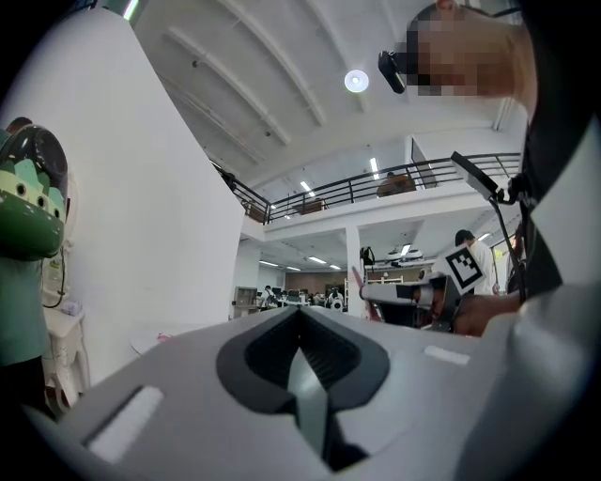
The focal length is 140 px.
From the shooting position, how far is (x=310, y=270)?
6126 millimetres

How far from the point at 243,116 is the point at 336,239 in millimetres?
5024

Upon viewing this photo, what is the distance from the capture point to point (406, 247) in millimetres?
3318

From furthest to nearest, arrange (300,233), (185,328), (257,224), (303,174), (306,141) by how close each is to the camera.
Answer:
(303,174) > (306,141) > (257,224) > (300,233) > (185,328)

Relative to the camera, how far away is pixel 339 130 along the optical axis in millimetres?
3743

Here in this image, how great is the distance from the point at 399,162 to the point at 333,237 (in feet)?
14.640

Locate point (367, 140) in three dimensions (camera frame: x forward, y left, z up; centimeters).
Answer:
(326.3, -192.9, 282.1)

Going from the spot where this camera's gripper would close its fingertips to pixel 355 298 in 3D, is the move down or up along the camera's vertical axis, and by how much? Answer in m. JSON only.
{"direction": "down", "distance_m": 0.912}

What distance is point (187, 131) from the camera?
3.360 feet

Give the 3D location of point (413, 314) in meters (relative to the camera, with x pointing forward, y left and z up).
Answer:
(0.166, -0.173, -0.111)

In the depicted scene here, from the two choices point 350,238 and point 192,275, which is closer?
point 192,275

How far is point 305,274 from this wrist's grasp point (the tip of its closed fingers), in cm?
651.7

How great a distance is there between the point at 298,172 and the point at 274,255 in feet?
12.154

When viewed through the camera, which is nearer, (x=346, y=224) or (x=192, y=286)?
(x=192, y=286)

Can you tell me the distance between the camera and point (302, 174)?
5.948 metres

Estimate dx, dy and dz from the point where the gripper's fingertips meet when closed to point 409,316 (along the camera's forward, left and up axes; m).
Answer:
(0.059, -0.161, -0.061)

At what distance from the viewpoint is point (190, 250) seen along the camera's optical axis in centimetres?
106.5

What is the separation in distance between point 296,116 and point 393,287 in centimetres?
551.5

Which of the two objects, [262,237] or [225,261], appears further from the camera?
[262,237]

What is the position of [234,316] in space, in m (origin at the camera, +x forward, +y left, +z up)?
(3.882, 1.987, -2.324)

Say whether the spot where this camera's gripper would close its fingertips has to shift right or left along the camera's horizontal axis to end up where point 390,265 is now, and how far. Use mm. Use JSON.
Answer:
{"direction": "right", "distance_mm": 1558}

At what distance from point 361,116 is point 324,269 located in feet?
19.292

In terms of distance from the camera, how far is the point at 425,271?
187mm

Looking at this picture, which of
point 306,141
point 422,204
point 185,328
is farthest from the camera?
point 306,141

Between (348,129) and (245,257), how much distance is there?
17.580 feet

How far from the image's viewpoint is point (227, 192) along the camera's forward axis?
1.464m

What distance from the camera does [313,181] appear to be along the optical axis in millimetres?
6347
